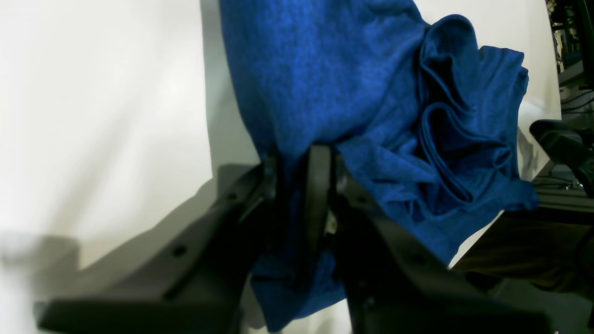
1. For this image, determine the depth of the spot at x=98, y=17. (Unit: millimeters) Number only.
96
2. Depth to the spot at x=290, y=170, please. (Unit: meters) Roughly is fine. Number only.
0.10
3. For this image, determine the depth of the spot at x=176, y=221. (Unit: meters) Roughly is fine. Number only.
0.12
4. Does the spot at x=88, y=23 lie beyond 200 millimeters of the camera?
no
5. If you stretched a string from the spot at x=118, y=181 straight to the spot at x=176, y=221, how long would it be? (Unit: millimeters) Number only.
29
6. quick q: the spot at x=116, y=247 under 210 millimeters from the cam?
yes
